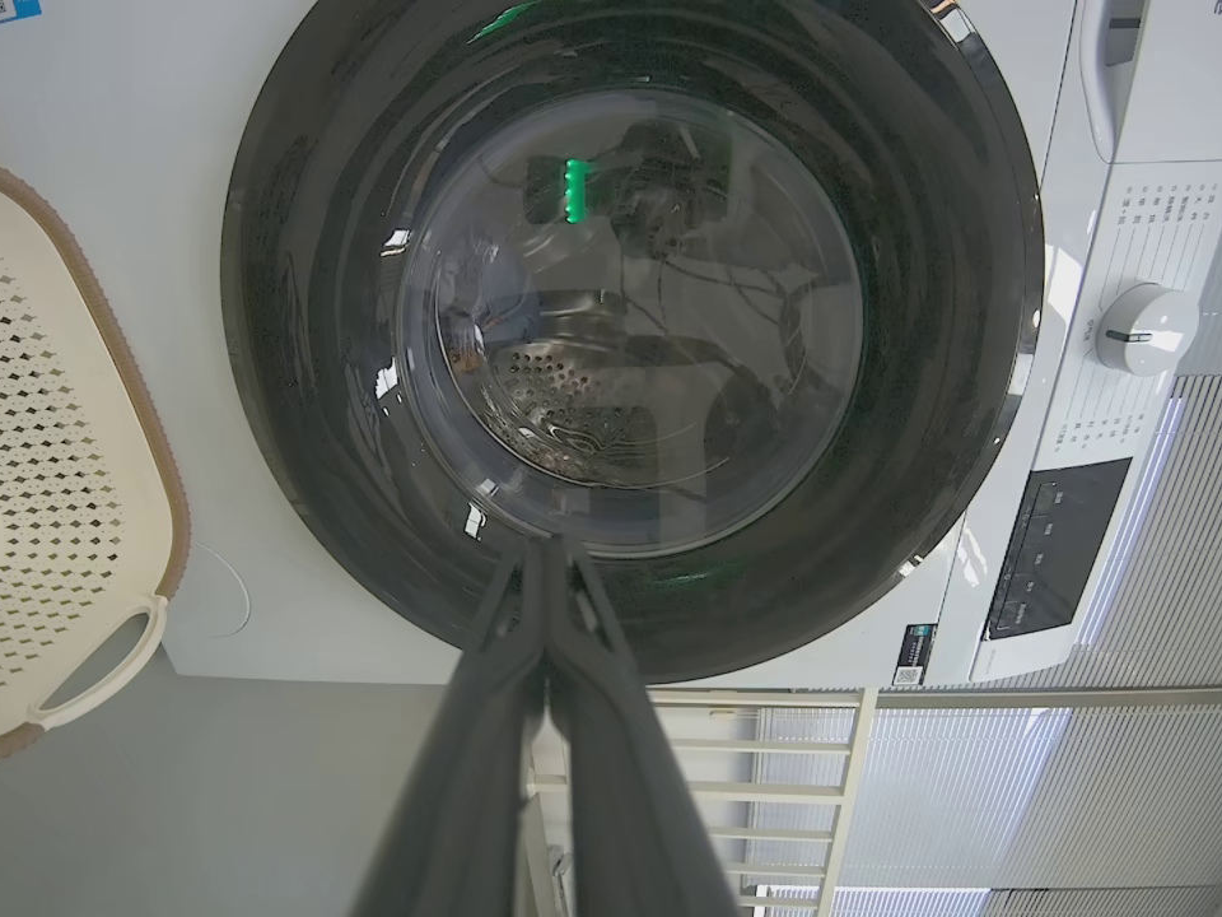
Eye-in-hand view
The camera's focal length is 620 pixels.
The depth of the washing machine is 384 millimetres.
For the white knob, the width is 46 millimetres.
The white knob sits 317 millimetres from the camera.
